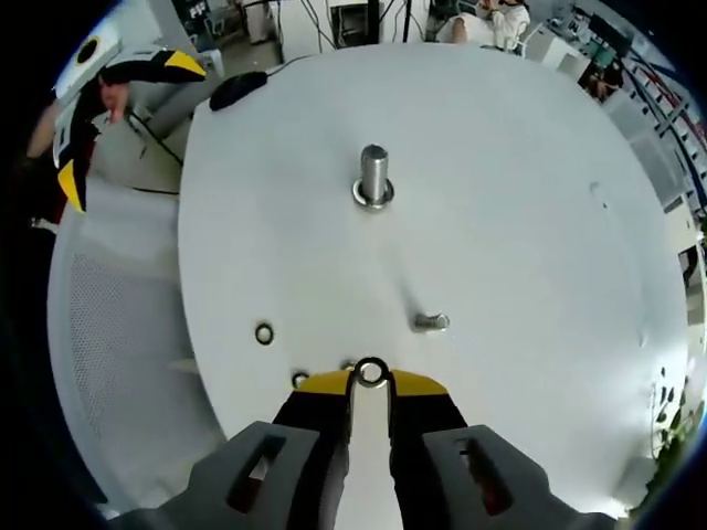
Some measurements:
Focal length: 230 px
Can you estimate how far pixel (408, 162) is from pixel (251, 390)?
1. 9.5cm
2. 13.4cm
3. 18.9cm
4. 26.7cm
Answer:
4
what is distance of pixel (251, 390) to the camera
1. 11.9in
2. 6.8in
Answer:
2
